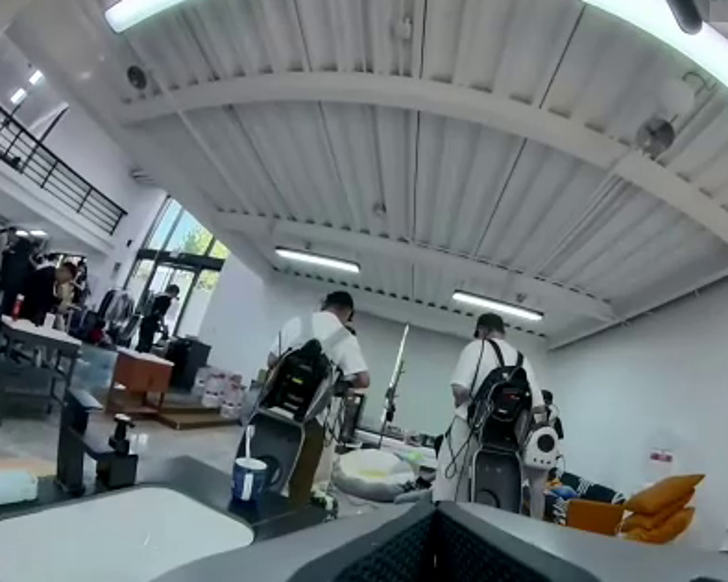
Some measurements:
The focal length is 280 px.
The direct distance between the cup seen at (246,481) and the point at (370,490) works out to 2.44 m.
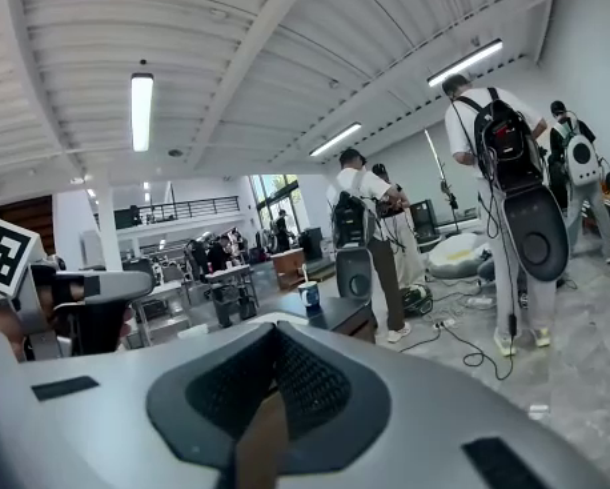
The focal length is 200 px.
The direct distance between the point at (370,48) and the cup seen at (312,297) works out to 2.68 m.
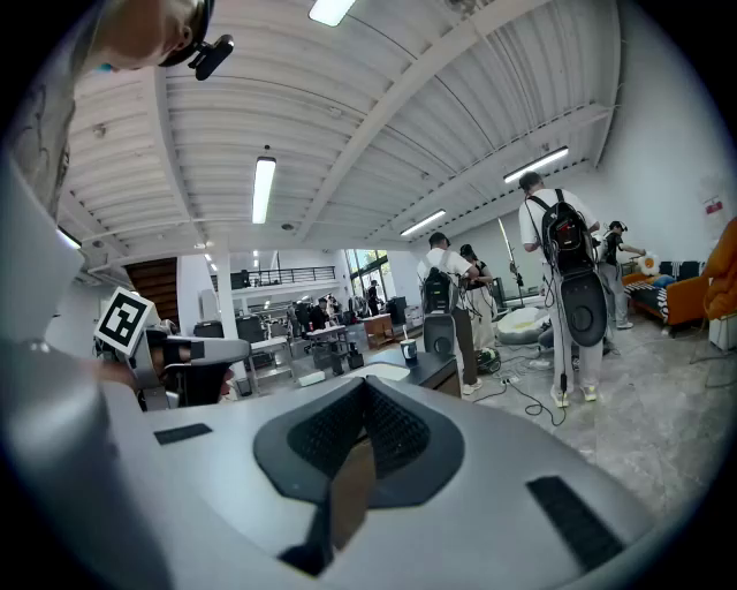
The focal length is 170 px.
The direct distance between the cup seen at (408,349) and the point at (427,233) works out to 4.75 m.
